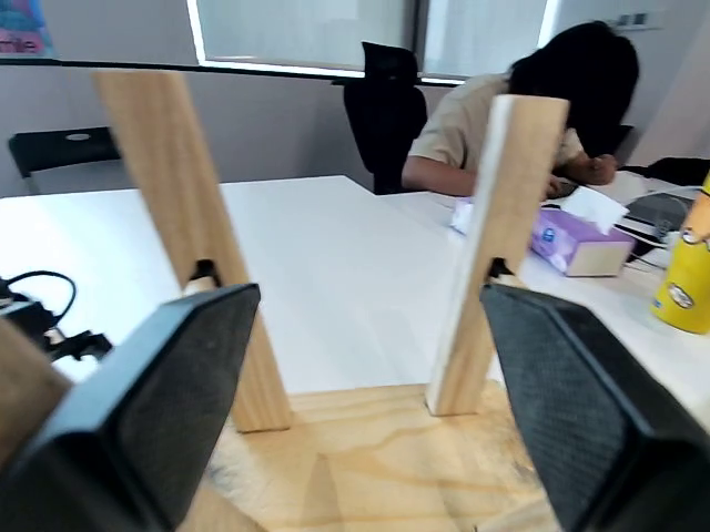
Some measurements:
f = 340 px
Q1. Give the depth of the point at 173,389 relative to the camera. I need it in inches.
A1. 2.4

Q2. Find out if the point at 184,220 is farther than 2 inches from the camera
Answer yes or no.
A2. Yes.

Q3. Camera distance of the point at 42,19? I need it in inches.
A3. 42.3

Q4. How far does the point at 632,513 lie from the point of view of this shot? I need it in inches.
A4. 2.0

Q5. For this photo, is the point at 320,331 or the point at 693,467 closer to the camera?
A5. point at 693,467

